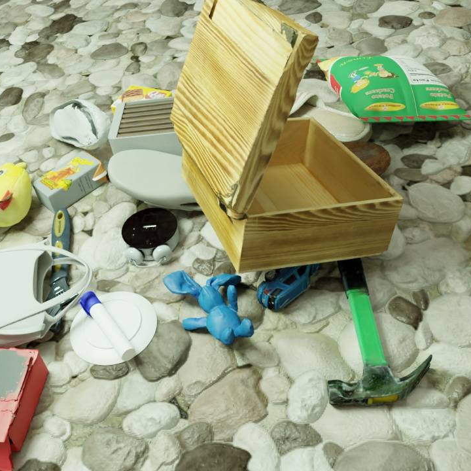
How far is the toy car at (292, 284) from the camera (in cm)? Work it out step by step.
Edge pixels: (263, 306), (319, 263)
True span ≈ 10.1 cm
Span in the image = √((319 − 263)² + (306 − 263)²) = 71 px
Focal length ≈ 600 px
Depth = focal length × true span ÷ span in the image = 600 × 10.1 ÷ 71 = 85.4 cm
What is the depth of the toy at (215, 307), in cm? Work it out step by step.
Edge pixels: (163, 278), (253, 333)
True span ≈ 14.9 cm
Span in the image = √((253 − 163)² + (333 − 278)²) = 105 px
Depth = focal length × true span ÷ span in the image = 600 × 14.9 ÷ 105 = 85.1 cm
